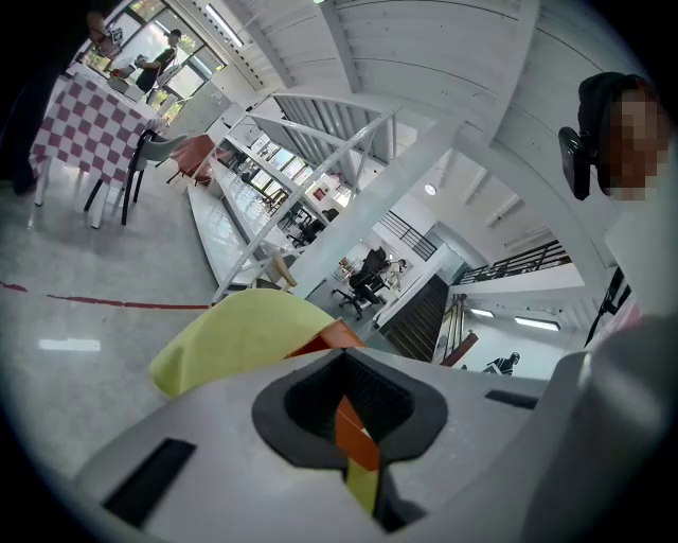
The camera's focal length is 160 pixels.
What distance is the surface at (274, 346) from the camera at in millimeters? 268
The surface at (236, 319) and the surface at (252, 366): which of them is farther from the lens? surface at (236, 319)
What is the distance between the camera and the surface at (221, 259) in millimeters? 1205
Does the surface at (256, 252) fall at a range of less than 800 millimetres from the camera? No.
